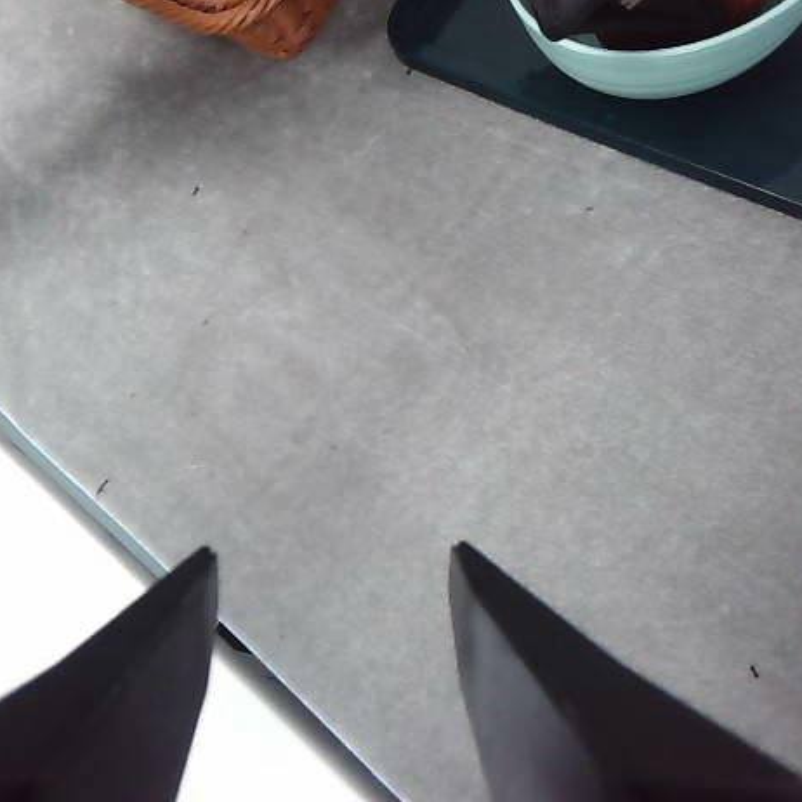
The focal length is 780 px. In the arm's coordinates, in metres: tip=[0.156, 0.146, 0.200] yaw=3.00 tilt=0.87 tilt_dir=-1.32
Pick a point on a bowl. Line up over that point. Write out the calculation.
Bowl: pixel (663, 65)
Going straight down, the gripper lands at: (542, 659)
Offset right in the picture: about 0.072 m
Offset up in the picture: about 0.189 m
Picture right, in the arm's axes = (cos(yaw), sin(yaw)) = (cos(3.00), sin(3.00)) = (-0.990, 0.141)
Picture up, in the arm's axes = (-sin(yaw), cos(yaw)) = (-0.141, -0.990)
Move = offset right * picture right + offset up * picture up = 0.072 * (-0.990, 0.141) + 0.189 * (-0.141, -0.990) = (-0.098, -0.177) m
Goal = tip + move = (0.156, 0.146) + (-0.098, -0.177) = (0.058, -0.031) m
Distance to move = sqrt((-0.098)^2 + (-0.177)^2) = 0.202 m
Lined up to begin with (within 0.02 m)? 0.202 >= 0.02, so no
